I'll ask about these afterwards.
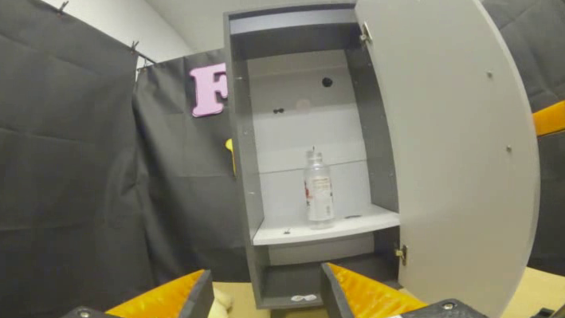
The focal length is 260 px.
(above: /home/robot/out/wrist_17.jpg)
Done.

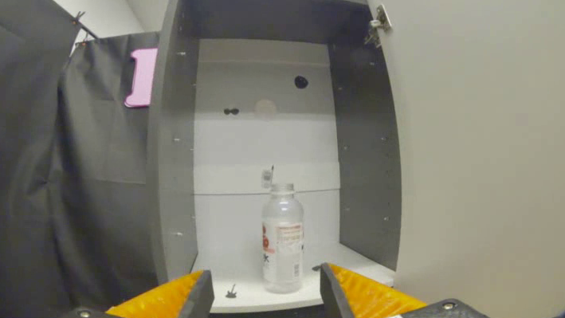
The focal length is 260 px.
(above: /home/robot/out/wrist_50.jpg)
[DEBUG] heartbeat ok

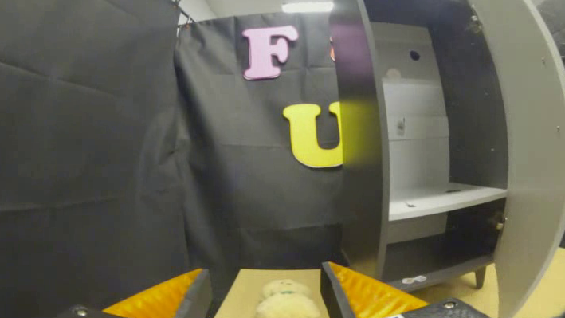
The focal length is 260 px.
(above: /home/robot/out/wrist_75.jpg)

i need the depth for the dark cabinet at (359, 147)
about 14.2 centimeters
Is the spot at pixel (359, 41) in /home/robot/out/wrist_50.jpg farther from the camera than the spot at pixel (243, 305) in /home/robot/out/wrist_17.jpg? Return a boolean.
false
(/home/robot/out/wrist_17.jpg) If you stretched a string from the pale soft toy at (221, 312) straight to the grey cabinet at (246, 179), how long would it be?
about 12.7 centimeters
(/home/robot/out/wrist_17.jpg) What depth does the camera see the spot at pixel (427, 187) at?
about 12.4 centimeters
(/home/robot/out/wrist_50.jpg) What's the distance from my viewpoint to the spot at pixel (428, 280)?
about 8.4 centimeters
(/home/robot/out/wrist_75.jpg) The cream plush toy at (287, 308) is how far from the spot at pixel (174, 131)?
about 21.2 centimeters
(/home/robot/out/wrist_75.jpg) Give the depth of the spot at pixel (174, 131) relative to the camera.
about 24.6 centimeters
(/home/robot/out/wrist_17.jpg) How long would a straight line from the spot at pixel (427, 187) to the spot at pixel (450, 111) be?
about 5.1 centimeters
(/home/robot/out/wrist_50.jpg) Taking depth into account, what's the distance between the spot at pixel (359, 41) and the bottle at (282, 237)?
about 13.4 centimeters
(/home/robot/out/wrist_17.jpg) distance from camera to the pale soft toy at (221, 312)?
about 16.5 centimeters
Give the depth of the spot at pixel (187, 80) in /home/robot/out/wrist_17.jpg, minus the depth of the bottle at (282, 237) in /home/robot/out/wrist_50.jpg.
28.4 centimeters
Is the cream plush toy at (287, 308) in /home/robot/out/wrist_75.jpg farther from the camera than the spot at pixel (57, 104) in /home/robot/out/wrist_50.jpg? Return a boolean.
false
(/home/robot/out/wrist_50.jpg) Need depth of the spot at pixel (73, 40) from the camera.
about 20.2 centimeters
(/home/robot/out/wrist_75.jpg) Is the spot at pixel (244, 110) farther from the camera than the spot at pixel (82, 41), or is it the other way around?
the spot at pixel (244, 110)
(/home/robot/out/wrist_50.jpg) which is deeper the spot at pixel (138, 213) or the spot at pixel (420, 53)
the spot at pixel (138, 213)
